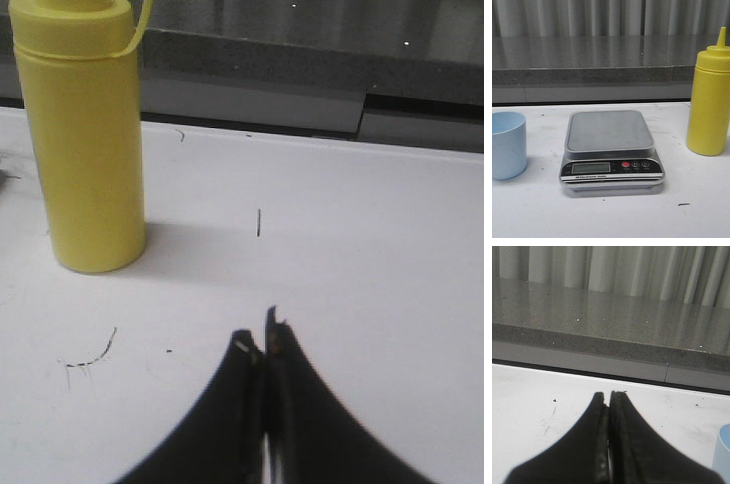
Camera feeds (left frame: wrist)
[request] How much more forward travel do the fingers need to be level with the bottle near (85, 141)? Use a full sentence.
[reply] The bottle near (85, 141) lies ahead of the gripper tips, along the gripper axis, by 173 millimeters.
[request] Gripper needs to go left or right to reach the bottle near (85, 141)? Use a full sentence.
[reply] The bottle near (85, 141) lies to the gripper's left.
